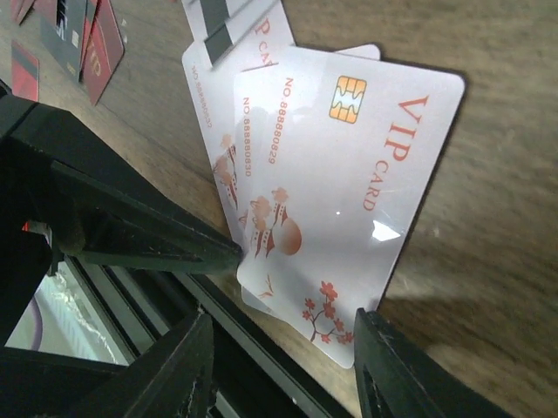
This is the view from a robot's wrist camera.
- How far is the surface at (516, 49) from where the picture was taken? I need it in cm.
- The camera is 7 cm from the surface at (516, 49).
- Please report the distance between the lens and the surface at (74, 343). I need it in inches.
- It's 11 in away.
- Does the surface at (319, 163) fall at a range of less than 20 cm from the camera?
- yes
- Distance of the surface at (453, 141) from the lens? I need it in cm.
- Maybe 8 cm.
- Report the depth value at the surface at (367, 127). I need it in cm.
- I'd say 9 cm.
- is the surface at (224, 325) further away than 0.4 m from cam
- no
